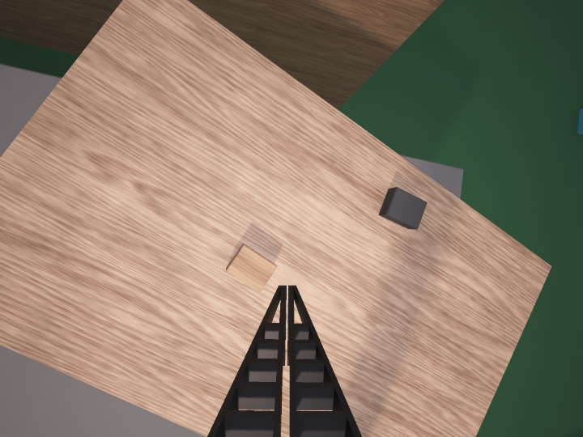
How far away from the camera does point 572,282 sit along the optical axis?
136.0 centimetres

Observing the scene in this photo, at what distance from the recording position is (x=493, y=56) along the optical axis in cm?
129.2

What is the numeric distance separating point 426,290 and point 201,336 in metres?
0.292

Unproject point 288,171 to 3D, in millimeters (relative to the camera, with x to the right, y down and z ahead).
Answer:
(-3, -57, 355)

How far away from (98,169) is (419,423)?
1.636ft

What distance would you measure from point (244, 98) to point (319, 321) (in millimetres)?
284

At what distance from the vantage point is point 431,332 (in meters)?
0.392

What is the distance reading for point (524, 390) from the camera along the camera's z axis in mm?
1287

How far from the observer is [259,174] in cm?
34.7

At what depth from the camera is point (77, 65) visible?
0.308 m

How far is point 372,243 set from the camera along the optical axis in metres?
0.377

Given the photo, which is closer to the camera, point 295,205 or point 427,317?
point 295,205

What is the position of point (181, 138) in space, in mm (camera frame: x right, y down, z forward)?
(-123, -90, 329)

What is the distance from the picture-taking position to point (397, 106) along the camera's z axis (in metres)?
1.182

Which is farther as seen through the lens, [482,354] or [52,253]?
[482,354]

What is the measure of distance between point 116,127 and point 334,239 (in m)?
0.278

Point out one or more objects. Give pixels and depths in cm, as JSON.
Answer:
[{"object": "block", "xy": [251, 267], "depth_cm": 32.0}]

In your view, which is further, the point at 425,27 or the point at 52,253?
the point at 425,27
